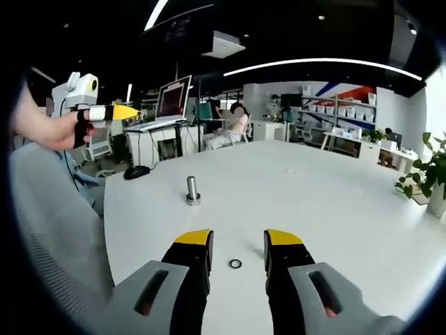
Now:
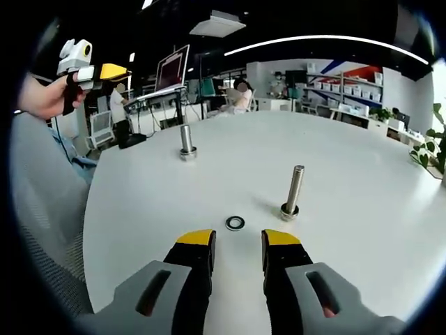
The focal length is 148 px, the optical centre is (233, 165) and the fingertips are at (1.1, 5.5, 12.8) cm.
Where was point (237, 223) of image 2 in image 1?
[237, 264]
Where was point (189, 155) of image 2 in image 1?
[194, 202]
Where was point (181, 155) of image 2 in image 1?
[187, 200]
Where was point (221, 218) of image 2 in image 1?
[225, 260]
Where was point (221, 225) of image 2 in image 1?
[225, 264]
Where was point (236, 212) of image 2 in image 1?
[236, 254]
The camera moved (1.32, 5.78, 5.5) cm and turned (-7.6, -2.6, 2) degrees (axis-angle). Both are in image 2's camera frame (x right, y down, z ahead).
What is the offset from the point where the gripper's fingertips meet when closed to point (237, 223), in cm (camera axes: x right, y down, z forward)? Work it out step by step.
In image 1: (237, 264)
Lens distortion: too large to triangulate
Depth by eye ≈ 13.6 cm
Right of the camera ≈ 0.4 cm
Down from the camera ≈ 5.7 cm
Offset = (right, down, depth) − fingertips = (0.4, 5.7, 13.6) − (1.1, 5.5, 12.8) = (-0.7, 0.2, 0.8) cm
Between the fingers? maybe
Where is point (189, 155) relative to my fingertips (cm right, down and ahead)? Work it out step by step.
In image 1: (194, 202)
Lens distortion: small
With the camera's turn undone = (194, 202) rotated by (7.6, 2.6, -2) degrees = (203, 183)
Shift in y = 183 − 155 = 28 px
Pixels from centre = 183 − 165 = 18 px
Depth = (focal length × move down − pixels from centre × move ahead) ÷ shift = (148 × 5.78 − 18 × 5.5) ÷ 28 = (855.44 − 99) ÷ 28 = 756.44 ÷ 28 = 27.0 cm
Right of the camera ≈ -8.3 cm
Down from the camera ≈ -1.7 cm
Offset = (right, down, depth) − fingertips = (-8.3, -1.7, 27.0) − (1.1, 5.5, 12.8) = (-9.4, -7.2, 14.2) cm
Between the fingers? no
